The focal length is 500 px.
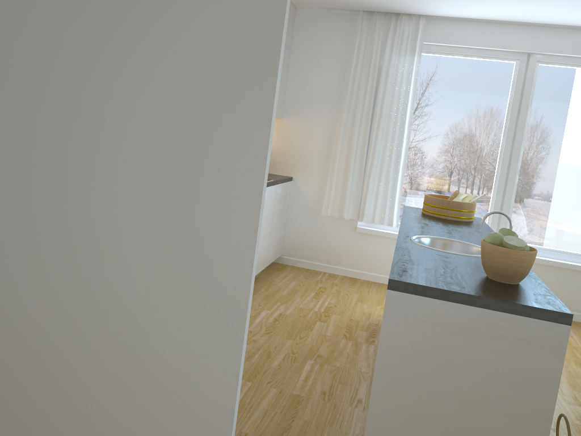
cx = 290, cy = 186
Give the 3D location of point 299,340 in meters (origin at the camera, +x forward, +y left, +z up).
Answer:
(3.48, -0.06, -1.07)

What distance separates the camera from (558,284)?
4.81 metres

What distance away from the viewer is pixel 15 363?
3.59 ft

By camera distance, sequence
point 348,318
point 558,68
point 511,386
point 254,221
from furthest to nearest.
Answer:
point 558,68 → point 348,318 → point 511,386 → point 254,221

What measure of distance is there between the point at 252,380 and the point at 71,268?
205cm

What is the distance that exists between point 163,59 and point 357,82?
430 cm

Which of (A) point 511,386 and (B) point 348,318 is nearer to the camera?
(A) point 511,386

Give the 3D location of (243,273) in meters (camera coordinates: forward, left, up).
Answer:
(0.95, 0.09, -0.17)

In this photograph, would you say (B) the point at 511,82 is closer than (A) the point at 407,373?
No

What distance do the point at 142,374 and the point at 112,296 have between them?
0.17 meters

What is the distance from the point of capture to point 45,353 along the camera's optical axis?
1.07 metres

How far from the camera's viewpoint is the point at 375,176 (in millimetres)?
5048

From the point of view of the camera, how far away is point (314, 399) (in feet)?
8.97

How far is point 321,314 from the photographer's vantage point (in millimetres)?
4050

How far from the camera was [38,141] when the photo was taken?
41.0 inches

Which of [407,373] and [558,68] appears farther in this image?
[558,68]

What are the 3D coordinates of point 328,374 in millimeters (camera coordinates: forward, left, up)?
(3046, -229, -1140)

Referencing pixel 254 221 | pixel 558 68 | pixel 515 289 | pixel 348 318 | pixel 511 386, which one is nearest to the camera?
pixel 254 221

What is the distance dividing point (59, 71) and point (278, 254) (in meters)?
4.37

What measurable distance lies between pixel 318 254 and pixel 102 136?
4.49m

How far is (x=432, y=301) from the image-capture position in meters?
1.75

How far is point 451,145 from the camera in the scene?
5.04 meters

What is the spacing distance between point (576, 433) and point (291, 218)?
324 centimetres
